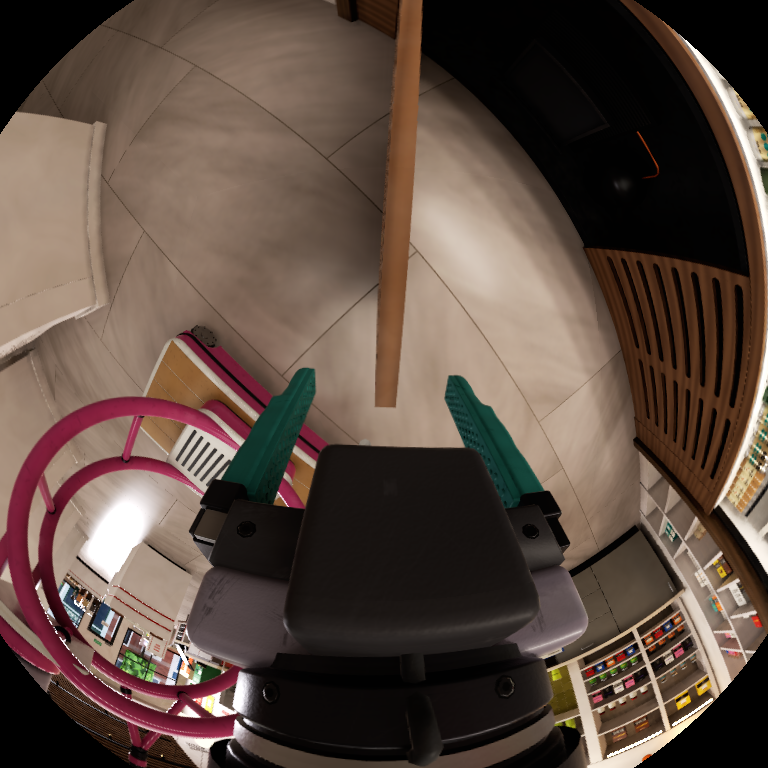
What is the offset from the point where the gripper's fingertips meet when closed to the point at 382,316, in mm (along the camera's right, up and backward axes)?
(0, 50, -32)

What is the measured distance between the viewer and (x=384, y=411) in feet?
3.193

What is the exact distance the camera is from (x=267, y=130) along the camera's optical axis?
21.29 inches

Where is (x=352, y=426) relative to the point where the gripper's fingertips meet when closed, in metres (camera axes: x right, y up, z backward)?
(-0.114, -0.156, -0.830)

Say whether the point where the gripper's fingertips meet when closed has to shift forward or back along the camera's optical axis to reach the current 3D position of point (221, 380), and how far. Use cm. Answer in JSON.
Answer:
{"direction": "forward", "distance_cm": 54.5}

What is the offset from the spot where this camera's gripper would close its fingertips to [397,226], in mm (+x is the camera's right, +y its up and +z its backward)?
(11, 110, -3)

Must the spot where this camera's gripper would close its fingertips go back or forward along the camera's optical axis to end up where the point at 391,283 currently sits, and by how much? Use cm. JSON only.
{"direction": "forward", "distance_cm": 2.1}

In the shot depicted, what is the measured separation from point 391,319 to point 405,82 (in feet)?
0.647

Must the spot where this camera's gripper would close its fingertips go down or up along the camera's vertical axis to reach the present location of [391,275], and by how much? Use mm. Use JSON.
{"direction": "up", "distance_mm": 78}

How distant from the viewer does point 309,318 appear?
823 millimetres

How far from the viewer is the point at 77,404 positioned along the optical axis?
3.113 ft

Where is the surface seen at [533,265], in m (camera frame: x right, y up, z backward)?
(0.486, 0.385, -0.750)

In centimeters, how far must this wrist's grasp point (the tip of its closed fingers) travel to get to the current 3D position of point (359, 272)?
68.5

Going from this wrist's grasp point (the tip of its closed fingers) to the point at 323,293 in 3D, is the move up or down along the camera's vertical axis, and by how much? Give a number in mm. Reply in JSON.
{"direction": "up", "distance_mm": 273}

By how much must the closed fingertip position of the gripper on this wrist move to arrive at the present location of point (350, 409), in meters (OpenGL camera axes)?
(-0.117, -0.090, -0.799)

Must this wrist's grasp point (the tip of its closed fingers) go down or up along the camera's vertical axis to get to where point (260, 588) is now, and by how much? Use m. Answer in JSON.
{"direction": "down", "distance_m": 0.039}

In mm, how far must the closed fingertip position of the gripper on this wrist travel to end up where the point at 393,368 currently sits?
53

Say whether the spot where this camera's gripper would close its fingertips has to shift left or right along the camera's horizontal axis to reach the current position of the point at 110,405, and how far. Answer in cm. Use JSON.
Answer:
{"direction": "left", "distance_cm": 61.6}
